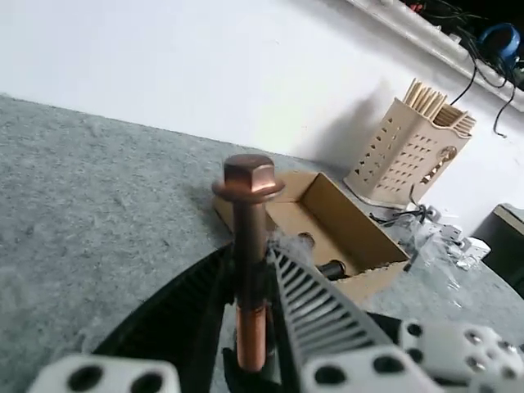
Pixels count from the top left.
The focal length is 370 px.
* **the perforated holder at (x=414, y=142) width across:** 20.6 cm
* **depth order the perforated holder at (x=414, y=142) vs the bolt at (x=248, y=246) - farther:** The perforated holder
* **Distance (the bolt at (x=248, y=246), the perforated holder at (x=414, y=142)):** 54.0 cm
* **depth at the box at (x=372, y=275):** 34.2 cm
